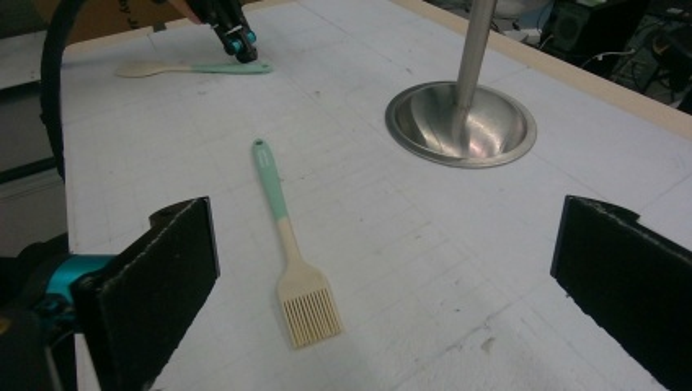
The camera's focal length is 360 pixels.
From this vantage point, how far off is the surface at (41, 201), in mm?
About 1157 mm from the camera.
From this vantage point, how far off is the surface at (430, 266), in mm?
242 mm.
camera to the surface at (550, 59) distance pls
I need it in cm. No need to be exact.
44 cm or so.
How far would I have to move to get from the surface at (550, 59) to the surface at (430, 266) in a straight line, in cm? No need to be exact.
Roughly 36 cm in a straight line.
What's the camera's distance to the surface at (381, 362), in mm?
About 200 mm.
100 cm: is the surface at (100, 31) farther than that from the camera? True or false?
True.
